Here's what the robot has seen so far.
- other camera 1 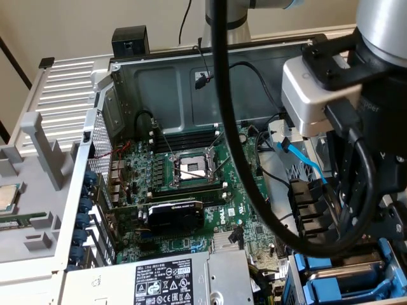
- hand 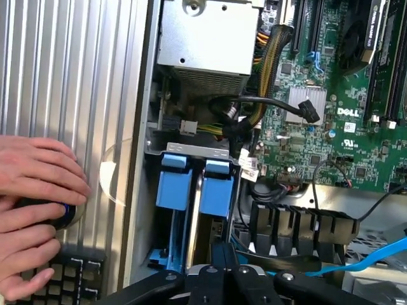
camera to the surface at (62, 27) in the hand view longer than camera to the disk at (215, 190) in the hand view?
yes

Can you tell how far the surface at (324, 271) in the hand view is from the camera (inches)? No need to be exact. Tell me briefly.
The surface at (324, 271) in the hand view sits about 8 inches away.

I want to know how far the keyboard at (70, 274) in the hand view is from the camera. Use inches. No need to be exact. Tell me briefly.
It's roughly 13 inches from the lens.

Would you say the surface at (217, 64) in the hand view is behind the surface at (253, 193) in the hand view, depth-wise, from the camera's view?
no

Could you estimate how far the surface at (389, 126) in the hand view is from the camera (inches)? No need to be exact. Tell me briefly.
Approximately 11 inches.

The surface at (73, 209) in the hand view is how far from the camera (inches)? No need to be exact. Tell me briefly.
13 inches or so.

